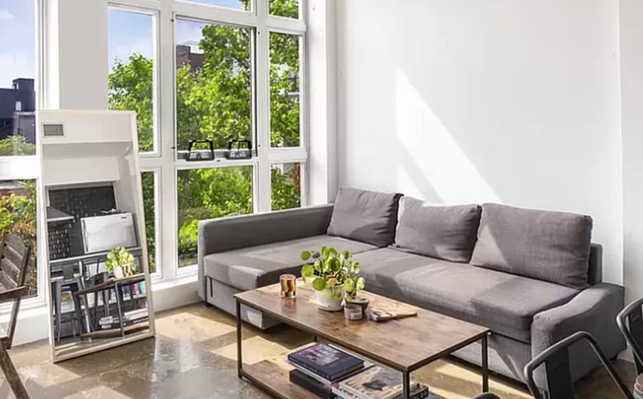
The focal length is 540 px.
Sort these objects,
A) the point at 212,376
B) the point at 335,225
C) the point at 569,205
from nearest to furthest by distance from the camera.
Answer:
the point at 212,376 < the point at 569,205 < the point at 335,225

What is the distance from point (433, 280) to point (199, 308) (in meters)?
1.97

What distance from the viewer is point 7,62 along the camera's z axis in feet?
11.6

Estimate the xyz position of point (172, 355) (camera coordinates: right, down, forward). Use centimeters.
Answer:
(-100, 103, 353)

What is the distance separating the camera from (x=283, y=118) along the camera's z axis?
5509mm

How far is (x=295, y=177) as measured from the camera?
5.68 meters

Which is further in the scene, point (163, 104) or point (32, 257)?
point (163, 104)

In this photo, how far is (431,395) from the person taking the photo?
3088mm

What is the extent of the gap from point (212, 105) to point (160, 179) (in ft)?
2.96

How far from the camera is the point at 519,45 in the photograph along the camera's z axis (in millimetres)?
4280

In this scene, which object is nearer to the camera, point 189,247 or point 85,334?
point 85,334

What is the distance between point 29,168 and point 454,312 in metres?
3.05

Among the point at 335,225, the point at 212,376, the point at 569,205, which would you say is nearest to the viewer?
the point at 212,376

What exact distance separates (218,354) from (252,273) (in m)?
0.63

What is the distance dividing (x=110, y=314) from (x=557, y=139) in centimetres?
342

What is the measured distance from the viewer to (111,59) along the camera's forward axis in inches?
162

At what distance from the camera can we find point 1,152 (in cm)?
353

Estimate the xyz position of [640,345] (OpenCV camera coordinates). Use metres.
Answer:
(1.07, 0.49, 2.06)

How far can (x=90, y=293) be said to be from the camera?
3.55 metres

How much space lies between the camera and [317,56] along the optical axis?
5566 millimetres

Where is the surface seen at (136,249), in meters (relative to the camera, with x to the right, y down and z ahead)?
(-1.38, 0.37, 3.84)

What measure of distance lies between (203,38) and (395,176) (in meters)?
2.18

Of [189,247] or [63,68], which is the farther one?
[189,247]
